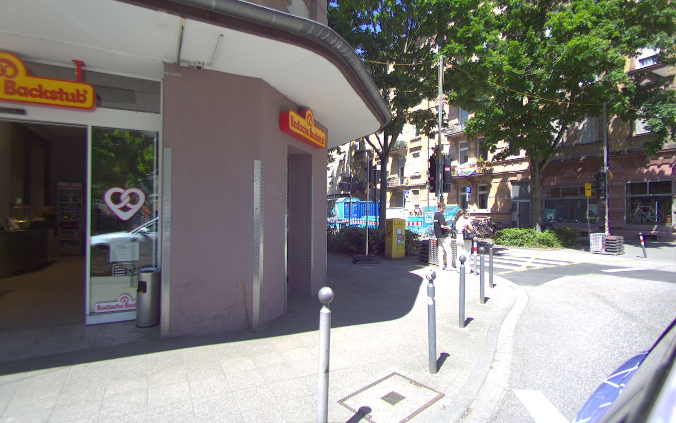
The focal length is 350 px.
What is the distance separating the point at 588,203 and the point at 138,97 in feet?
78.2

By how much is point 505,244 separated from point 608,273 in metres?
8.73

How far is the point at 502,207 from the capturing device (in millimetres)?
25460

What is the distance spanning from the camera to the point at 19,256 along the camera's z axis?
20.5 ft

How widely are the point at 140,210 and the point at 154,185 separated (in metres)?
0.29

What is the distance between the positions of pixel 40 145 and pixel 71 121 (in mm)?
8521

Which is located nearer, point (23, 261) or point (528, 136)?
point (23, 261)

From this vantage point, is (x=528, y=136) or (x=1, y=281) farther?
(x=528, y=136)

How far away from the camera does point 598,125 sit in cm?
2006

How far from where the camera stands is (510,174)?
2496cm

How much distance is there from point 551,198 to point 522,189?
2.30 m

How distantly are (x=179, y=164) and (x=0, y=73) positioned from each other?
6.24ft

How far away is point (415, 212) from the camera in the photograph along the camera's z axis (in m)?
31.7

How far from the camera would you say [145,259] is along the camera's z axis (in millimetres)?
3704

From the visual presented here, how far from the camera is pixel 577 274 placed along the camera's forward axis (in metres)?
8.64

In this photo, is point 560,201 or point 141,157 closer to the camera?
point 141,157

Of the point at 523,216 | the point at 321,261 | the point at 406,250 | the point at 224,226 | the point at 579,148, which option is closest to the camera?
the point at 224,226

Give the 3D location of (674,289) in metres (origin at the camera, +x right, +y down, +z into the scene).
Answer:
(6.62, 1.52, 6.78)

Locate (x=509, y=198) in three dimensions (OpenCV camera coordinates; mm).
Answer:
(12620, -621, 24989)

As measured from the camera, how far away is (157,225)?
3.74 metres

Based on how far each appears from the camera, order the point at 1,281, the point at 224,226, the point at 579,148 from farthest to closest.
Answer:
the point at 579,148
the point at 1,281
the point at 224,226

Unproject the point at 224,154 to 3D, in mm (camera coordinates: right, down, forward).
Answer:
(-1261, -586, 4055)

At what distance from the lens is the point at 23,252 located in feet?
20.6
